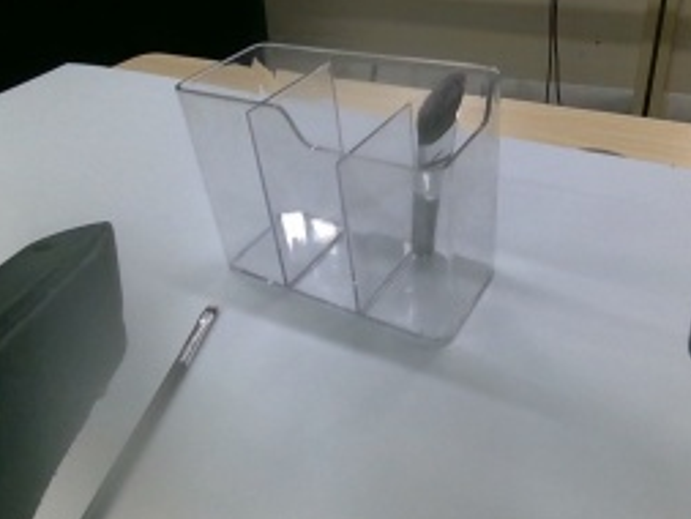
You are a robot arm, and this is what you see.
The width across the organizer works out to 13cm.
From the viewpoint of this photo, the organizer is 23cm away.
